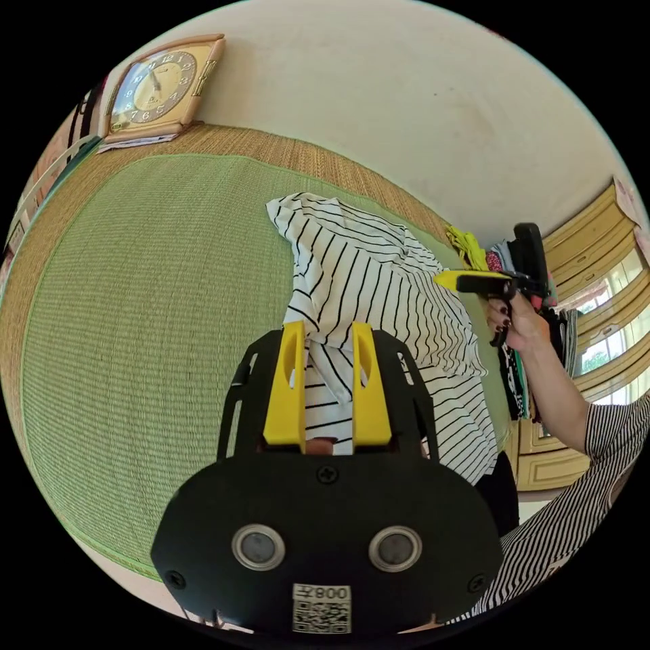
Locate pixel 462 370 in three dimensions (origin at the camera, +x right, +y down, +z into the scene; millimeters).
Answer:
(341, 98, 399)

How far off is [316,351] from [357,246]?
0.808ft

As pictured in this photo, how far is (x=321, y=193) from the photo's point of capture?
399mm

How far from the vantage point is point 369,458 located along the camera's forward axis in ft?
0.167

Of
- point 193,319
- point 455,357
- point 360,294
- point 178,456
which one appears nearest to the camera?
point 178,456

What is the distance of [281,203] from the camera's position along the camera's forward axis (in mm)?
311

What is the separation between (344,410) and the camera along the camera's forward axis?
0.809 feet

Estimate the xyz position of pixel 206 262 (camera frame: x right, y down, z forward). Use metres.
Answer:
(-0.176, -0.100, 0.233)

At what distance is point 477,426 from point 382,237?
0.540m

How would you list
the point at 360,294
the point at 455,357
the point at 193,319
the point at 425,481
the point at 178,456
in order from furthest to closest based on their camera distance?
the point at 455,357, the point at 360,294, the point at 193,319, the point at 178,456, the point at 425,481

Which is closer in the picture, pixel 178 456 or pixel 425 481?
pixel 425 481

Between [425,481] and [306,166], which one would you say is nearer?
[425,481]

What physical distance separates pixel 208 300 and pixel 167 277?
2.94 inches

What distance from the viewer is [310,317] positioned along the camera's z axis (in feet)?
0.865

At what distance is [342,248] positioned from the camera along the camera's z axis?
0.348 meters

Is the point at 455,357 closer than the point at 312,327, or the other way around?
the point at 312,327

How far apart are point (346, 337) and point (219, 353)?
0.574 ft

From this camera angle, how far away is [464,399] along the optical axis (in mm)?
372

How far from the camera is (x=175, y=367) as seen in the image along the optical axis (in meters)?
0.179

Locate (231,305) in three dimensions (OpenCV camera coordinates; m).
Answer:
(-0.128, -0.035, 0.234)

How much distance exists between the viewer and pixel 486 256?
890 millimetres

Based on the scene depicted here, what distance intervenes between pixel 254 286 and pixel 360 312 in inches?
6.68

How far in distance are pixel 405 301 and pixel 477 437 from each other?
0.407m
